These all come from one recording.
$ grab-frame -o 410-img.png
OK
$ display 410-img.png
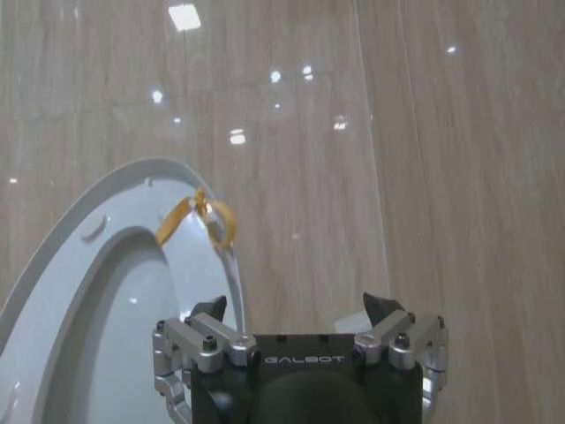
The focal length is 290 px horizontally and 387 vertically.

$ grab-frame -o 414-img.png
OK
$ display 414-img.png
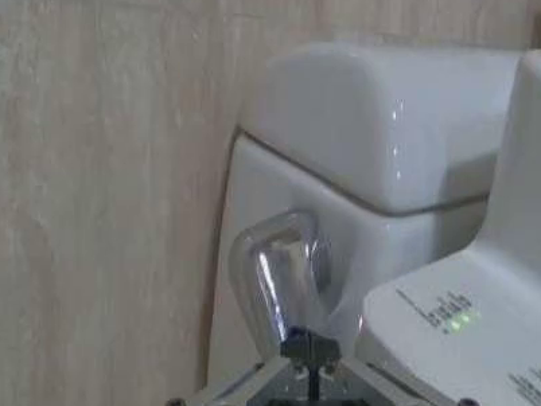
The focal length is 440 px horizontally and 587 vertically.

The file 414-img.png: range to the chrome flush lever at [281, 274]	211 mm
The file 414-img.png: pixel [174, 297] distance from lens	356 mm
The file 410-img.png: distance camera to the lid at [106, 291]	469 mm
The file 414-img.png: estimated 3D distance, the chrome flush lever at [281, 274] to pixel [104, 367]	188 mm
